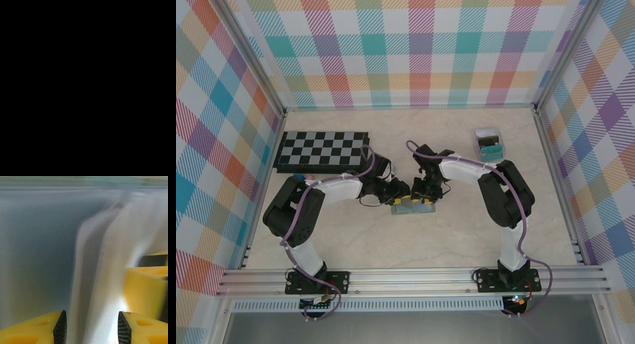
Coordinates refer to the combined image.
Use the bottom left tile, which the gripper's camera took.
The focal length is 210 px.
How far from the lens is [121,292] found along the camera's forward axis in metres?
0.138

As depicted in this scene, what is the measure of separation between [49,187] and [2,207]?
0.066 ft

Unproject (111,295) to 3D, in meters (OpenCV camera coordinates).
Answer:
(0.017, 0.021, 0.131)

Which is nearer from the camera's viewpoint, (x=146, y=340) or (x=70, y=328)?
(x=146, y=340)

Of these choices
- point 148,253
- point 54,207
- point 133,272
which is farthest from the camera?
point 148,253

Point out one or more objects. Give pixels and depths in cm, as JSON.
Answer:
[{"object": "upright pocket leaf", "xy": [89, 275], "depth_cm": 10.7}]

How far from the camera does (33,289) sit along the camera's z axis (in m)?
0.099

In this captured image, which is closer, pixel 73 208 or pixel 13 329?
pixel 13 329

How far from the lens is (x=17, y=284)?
9.4cm

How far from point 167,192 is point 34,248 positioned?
10.1 centimetres

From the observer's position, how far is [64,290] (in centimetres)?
10.9

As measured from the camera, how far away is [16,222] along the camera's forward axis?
8.1cm

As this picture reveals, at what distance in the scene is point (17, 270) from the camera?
9.0 cm

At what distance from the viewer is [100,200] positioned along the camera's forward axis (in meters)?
0.103

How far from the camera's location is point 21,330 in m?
0.074

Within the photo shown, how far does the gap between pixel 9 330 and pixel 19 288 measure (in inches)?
0.94

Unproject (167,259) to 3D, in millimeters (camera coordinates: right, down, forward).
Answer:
(56, 0, 140)

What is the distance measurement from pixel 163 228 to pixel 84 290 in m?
0.082
